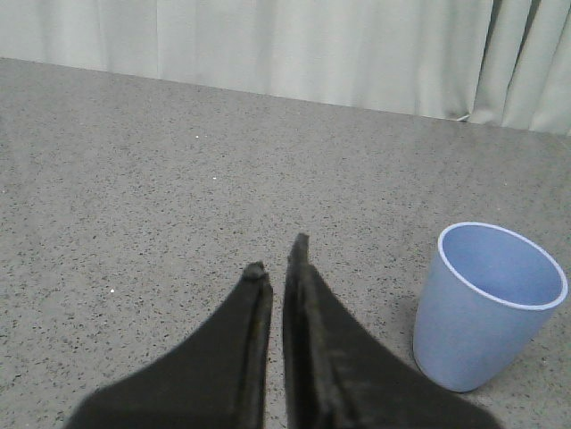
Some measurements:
<question>From where the camera is, is pixel (366, 29) the more distant one compared to pixel (1, 154)?</question>
<answer>Yes</answer>
<question>How far off is pixel (288, 219) from whoever took this picture, in mm? Answer in a sentence.</question>
<answer>That's 463 mm.</answer>
<question>For pixel (119, 178) and pixel (160, 248), which is farther from the camera? Tell me briefly.</question>
<answer>Pixel (119, 178).</answer>
